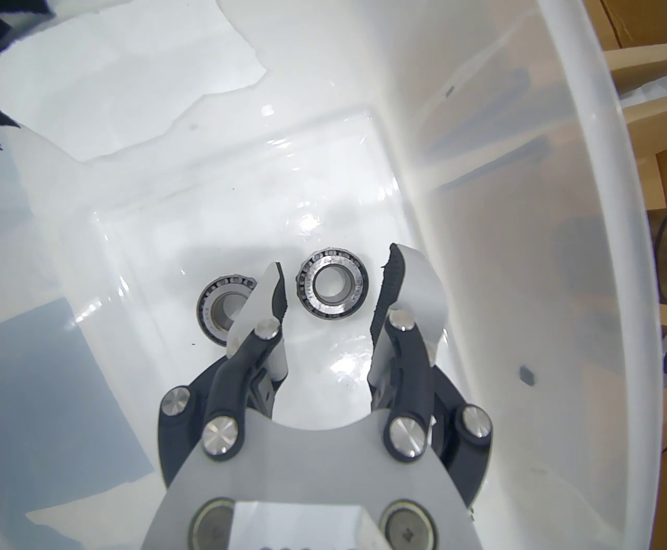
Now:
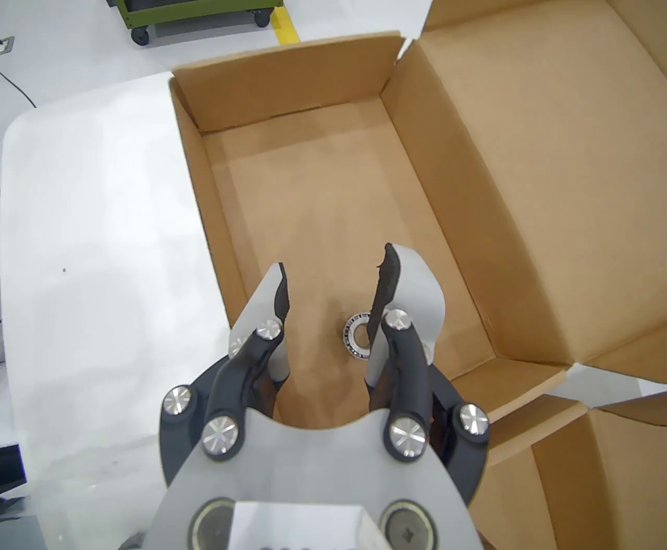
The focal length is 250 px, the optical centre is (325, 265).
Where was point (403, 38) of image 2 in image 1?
out of view
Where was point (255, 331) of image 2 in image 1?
on the gripper
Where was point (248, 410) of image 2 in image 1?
on the gripper
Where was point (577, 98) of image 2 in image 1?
out of view
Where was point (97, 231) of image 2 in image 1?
out of view
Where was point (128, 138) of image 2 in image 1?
out of view
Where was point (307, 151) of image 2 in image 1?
out of view
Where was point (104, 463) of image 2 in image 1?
[162, 189]
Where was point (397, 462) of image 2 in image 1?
on the gripper
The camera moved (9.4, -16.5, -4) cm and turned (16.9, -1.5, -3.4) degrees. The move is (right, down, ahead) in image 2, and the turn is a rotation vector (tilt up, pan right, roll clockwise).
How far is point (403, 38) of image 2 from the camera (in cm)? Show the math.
In image 1: out of view, so can't triangulate
Estimated depth ~ 20.9 cm
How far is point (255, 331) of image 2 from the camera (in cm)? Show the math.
In image 1: it moves with the camera, so can't triangulate
Estimated depth ~ 8.5 cm
